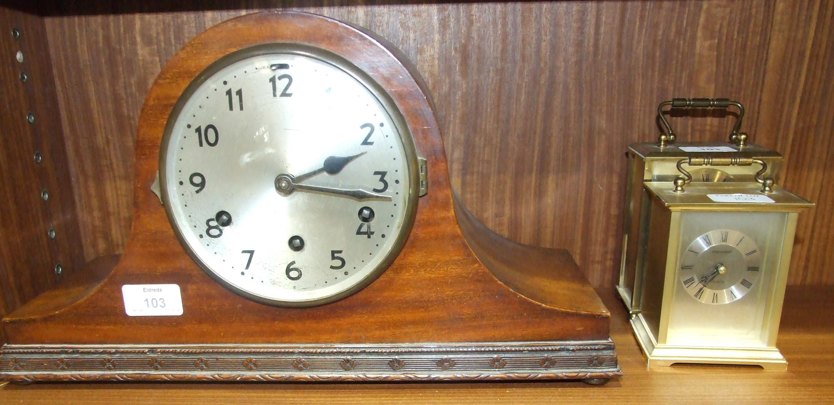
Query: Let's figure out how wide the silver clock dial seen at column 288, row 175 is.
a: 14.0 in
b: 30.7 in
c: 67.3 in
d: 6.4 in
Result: d
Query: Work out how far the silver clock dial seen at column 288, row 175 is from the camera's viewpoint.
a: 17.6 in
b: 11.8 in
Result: a
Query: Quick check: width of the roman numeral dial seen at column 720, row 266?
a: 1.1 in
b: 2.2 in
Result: b
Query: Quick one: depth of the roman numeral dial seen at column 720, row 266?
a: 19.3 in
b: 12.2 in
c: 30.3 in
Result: a
